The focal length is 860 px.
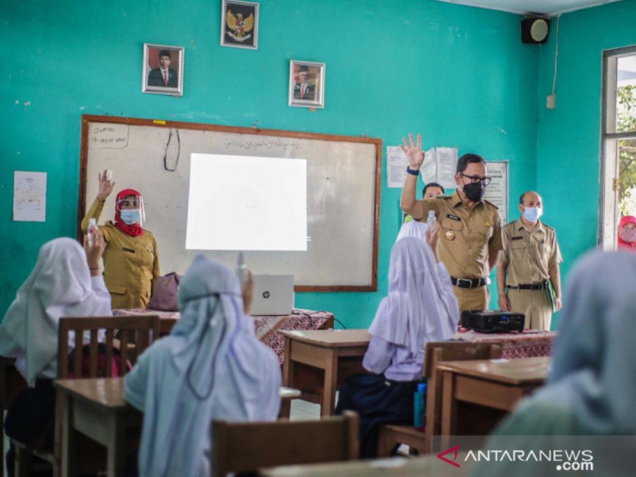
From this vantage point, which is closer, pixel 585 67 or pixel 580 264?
pixel 580 264

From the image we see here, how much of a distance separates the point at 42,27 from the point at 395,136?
300cm

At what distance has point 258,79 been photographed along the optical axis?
6.83 metres

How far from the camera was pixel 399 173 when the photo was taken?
739 centimetres

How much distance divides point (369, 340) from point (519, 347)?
833 millimetres

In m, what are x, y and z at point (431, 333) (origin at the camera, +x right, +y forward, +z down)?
(0.53, 3.98, 0.44)

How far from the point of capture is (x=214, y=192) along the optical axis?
262 inches

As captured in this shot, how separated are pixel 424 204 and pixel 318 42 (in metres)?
2.21

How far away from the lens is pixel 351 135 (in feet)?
23.7

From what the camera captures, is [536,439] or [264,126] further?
[264,126]

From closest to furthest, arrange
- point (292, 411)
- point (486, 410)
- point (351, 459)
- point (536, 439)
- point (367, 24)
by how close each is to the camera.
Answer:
point (536, 439)
point (351, 459)
point (486, 410)
point (292, 411)
point (367, 24)

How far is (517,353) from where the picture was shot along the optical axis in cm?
457

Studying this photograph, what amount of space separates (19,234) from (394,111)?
326 cm

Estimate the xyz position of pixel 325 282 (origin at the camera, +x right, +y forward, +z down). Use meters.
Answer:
(0.06, 7.10, 0.37)

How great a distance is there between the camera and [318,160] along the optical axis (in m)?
7.05

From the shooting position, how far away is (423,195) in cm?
749

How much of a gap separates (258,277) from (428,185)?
2479 millimetres

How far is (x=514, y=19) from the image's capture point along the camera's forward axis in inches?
319

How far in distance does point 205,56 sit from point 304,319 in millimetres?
2291

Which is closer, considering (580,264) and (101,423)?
(580,264)

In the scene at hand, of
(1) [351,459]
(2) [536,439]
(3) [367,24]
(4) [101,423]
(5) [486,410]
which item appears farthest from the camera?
(3) [367,24]

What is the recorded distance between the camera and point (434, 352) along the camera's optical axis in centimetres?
344

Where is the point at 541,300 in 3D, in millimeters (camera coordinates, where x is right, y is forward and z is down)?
(1813, 6971, 505)
